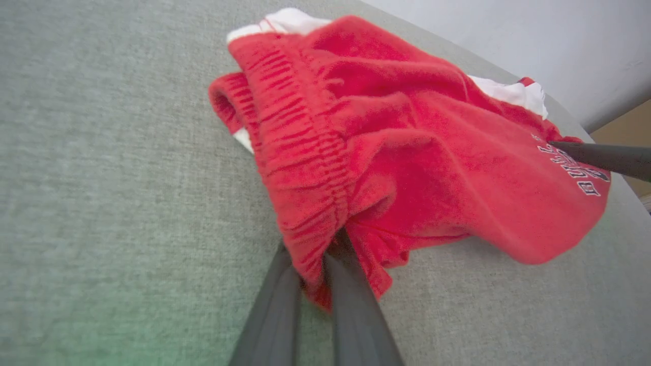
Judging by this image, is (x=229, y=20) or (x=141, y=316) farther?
(x=229, y=20)

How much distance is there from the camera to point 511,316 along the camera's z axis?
4.92 inches

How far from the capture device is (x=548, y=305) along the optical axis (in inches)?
5.46

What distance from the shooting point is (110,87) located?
9.6 centimetres

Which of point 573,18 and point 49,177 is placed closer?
point 49,177

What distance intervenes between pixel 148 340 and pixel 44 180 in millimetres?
59

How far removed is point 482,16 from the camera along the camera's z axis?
0.488 meters

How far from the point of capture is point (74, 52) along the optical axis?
0.098 metres

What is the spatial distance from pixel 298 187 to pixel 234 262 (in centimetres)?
4.0

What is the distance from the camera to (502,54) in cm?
56.6

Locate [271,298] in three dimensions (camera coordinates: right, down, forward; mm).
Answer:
(-13, 30, 61)

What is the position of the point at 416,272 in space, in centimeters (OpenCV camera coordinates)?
(4.2, 4.3, 11.2)

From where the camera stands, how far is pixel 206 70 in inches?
4.61

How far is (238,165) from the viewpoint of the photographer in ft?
0.328

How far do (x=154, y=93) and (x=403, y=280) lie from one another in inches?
5.16

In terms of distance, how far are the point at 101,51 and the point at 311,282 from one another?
0.127 meters

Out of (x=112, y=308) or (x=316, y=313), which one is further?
(x=316, y=313)

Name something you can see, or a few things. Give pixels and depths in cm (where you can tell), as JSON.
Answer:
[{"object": "pale wall", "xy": [508, 40], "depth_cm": 53.9}, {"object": "garment", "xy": [407, 153]}]
